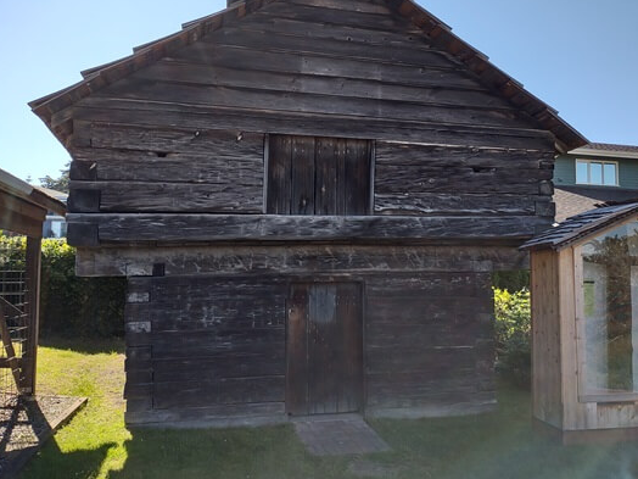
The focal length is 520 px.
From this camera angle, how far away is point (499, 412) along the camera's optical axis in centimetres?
884

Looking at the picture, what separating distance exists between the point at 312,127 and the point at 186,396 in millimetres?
4494

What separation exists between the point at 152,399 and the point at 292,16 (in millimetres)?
6214

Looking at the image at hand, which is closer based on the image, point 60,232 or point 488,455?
point 488,455

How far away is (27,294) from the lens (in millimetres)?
9367

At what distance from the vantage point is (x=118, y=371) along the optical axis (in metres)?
12.1

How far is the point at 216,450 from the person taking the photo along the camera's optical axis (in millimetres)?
7052

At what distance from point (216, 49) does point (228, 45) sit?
19 centimetres

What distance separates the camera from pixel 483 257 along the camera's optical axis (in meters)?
8.93

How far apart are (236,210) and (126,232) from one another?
1.57 meters

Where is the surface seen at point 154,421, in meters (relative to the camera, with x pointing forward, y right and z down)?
(7.81, -2.40, 2.64)

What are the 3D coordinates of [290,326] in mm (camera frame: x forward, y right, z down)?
(8450, -453, 1381)

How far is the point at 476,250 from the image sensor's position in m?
8.91

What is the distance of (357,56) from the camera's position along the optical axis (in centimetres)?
846

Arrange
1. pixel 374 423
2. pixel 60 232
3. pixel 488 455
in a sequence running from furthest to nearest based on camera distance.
pixel 60 232 → pixel 374 423 → pixel 488 455

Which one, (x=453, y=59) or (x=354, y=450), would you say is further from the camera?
(x=453, y=59)

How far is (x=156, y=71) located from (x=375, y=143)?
350 centimetres

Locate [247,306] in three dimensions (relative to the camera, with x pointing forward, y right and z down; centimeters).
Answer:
(820, -110, 103)

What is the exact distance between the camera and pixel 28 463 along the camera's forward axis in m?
6.61

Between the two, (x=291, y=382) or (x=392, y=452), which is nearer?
(x=392, y=452)

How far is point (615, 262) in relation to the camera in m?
7.59

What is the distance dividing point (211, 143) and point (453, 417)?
5.88m

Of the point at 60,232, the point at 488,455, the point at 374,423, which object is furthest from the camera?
the point at 60,232
